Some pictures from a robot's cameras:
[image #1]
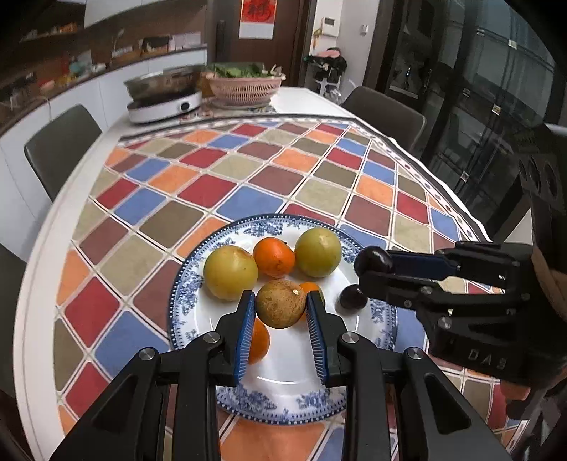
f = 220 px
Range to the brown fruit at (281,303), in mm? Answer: ~103 millimeters.
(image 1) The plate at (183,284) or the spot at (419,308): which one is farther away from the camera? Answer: The plate at (183,284).
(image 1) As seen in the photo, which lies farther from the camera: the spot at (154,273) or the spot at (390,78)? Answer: The spot at (390,78).
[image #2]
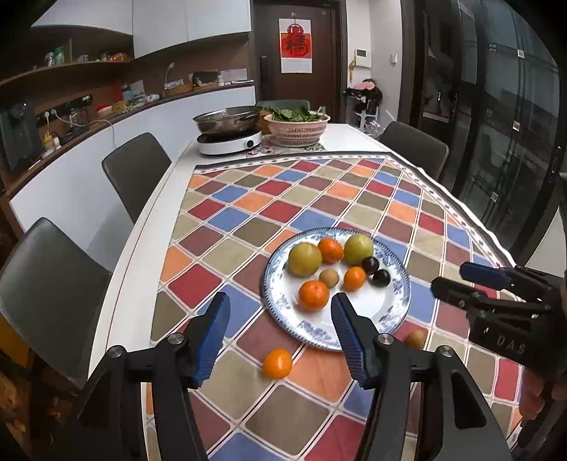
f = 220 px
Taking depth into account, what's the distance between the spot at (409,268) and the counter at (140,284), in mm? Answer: ~459 millimeters.
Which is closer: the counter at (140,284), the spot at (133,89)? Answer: The counter at (140,284).
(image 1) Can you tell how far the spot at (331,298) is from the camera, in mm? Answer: ~205 millimeters.
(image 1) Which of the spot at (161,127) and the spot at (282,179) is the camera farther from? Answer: The spot at (161,127).
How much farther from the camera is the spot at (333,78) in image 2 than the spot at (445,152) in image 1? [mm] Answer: 871 millimeters.
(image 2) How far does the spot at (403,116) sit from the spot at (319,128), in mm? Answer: ~1432 millimeters.
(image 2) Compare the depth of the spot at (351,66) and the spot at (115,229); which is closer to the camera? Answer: The spot at (115,229).
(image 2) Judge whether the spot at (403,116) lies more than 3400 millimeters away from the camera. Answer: No.
